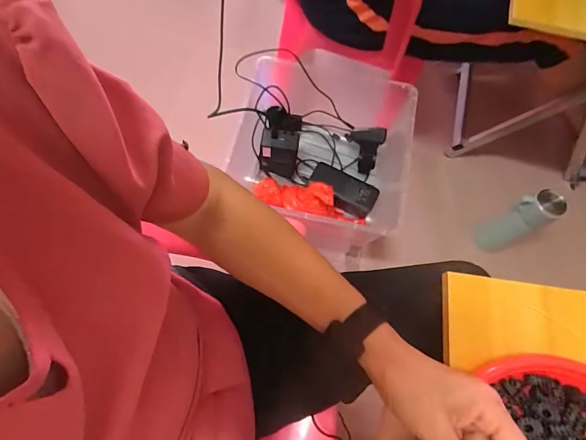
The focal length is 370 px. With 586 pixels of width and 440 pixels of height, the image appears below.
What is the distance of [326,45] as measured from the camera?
0.81 m

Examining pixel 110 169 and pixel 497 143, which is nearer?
pixel 110 169

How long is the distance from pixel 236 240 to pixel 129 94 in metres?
0.15

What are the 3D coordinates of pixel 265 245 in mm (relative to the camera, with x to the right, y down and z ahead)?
(-25, 24, 342)

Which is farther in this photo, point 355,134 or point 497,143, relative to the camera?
point 497,143

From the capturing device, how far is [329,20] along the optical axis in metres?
0.74

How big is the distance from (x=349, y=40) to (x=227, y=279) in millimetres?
553

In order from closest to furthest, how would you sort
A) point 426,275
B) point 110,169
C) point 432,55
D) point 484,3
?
point 110,169, point 426,275, point 484,3, point 432,55

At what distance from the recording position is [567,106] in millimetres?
828

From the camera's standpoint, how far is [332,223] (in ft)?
1.89

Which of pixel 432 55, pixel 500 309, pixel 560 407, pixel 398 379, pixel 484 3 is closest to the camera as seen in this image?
pixel 398 379

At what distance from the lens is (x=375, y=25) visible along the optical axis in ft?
2.27

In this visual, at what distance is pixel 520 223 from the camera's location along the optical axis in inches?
32.13

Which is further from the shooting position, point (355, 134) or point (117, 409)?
point (355, 134)

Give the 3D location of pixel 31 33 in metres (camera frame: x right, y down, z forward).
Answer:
(-0.133, -0.095, 0.190)

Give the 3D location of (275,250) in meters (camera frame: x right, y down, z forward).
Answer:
(-0.016, 0.027, 0.339)

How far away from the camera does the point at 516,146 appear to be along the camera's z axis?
3.328 ft

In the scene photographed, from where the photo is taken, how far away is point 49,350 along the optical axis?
0.20 meters

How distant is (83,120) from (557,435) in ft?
1.49

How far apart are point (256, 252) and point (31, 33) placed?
0.22 meters

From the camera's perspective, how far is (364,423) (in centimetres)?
75.5

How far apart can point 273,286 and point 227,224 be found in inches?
2.85

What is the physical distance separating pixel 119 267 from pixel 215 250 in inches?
4.85
